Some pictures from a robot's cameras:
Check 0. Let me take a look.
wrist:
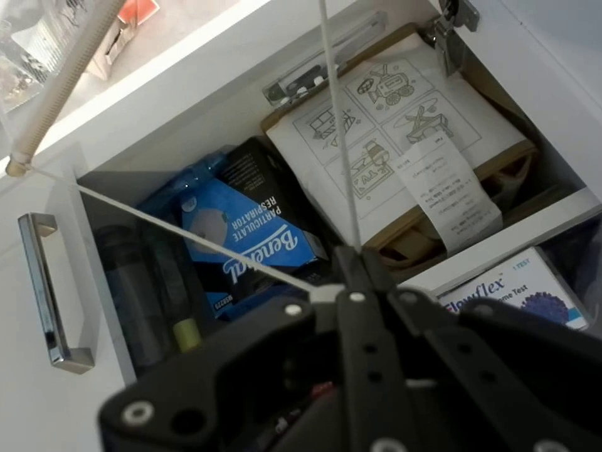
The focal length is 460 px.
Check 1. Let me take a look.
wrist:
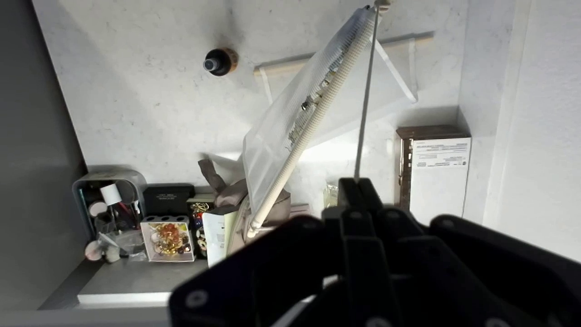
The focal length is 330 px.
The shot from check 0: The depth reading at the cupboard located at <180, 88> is 45 cm.
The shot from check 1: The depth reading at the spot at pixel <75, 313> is 28 cm.
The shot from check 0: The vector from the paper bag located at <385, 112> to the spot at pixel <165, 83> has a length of 22 cm.
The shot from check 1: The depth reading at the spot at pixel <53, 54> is 69 cm.
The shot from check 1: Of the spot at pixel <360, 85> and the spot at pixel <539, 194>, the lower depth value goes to the spot at pixel <539, 194>.
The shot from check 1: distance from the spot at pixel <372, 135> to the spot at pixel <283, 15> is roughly 31 cm
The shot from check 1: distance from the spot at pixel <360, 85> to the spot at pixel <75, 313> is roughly 59 cm
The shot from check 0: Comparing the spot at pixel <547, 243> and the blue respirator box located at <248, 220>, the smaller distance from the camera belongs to the spot at pixel <547, 243>.
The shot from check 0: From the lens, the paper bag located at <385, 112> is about 46 cm away.
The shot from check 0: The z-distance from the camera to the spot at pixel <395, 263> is 45 cm.
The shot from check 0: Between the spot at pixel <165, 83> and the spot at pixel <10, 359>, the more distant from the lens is the spot at pixel <165, 83>.
